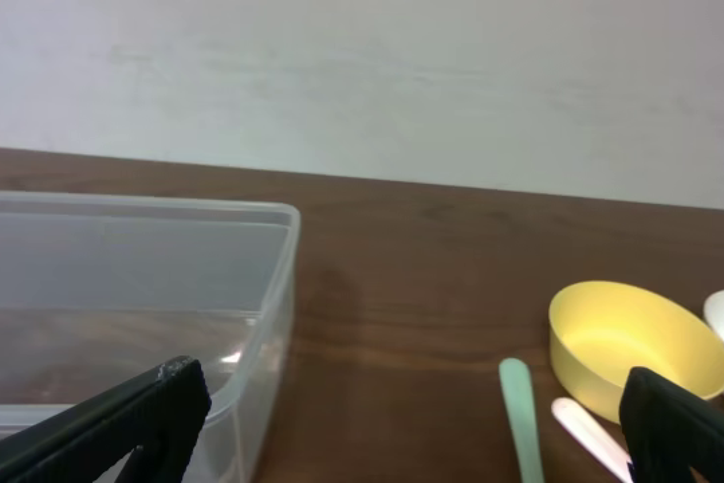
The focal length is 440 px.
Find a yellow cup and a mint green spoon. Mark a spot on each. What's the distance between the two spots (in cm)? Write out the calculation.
Yellow cup: at (621, 329), depth ≈ 35.8 cm
Mint green spoon: at (514, 373), depth ≈ 31.9 cm
Offset across the image ≈ 10.1 cm
Depth offset = 35.8 − 31.9 = 3.9 cm
Distance = √(offset across the image² + depth offset²) = √(10.1² + 3.9²) = 10.8 cm
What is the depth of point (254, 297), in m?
0.345
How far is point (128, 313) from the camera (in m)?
0.348
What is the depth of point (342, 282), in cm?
40.7
